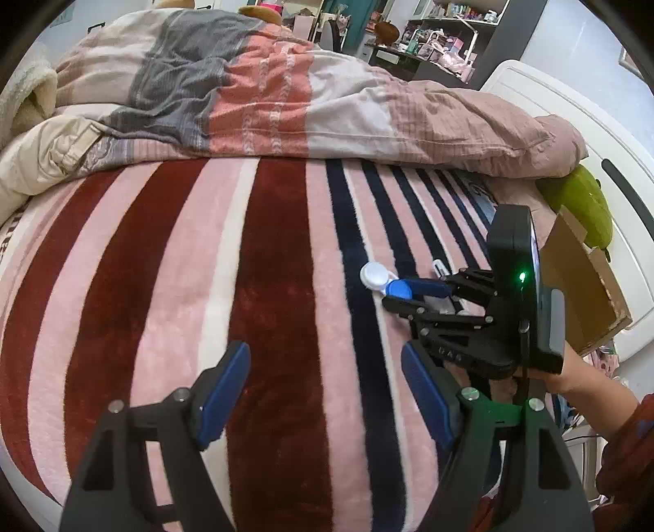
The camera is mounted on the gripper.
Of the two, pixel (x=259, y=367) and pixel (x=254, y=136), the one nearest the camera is pixel (x=259, y=367).
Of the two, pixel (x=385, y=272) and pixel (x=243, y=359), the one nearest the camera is pixel (x=243, y=359).
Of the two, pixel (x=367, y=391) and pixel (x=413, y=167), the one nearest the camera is pixel (x=367, y=391).
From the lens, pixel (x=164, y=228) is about 22 cm away.
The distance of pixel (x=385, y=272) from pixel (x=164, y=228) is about 24 cm.
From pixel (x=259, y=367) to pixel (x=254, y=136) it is 33 cm.
